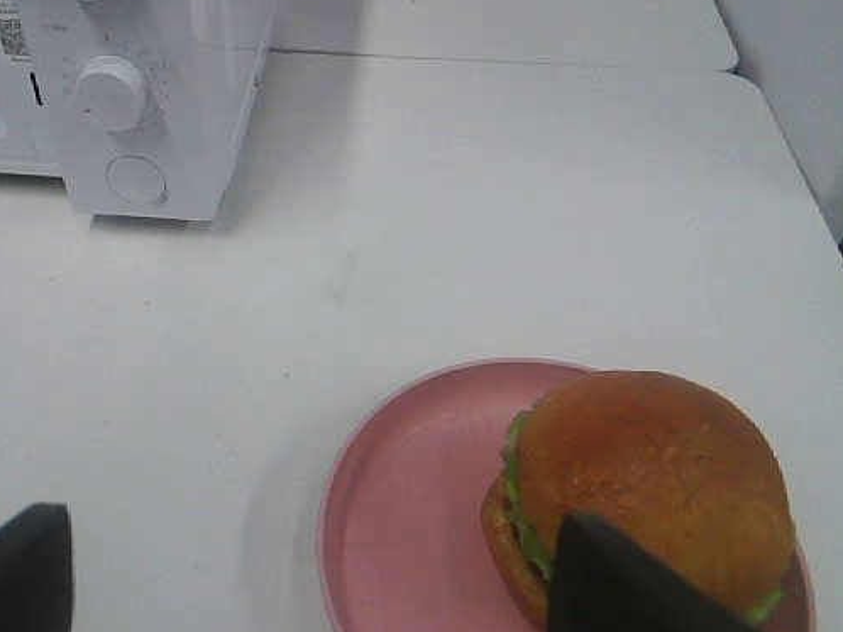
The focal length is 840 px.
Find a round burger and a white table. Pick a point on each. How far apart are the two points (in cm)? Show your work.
Round burger: at (659, 482), depth ≈ 29.3 cm
White table: at (202, 380), depth ≈ 45.8 cm
Offset across the image ≈ 18.3 cm
Depth offset = 45.8 - 29.3 = 16.5 cm
Total distance = sqrt(offset across the image^2 + depth offset^2) = sqrt(18.3^2 + 16.5^2) = 24.6 cm
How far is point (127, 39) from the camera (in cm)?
44.6
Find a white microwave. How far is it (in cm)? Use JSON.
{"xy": [143, 92], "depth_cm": 45.6}
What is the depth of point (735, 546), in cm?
28.7
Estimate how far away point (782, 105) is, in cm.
62.2
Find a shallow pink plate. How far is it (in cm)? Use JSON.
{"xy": [413, 600], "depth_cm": 36.2}
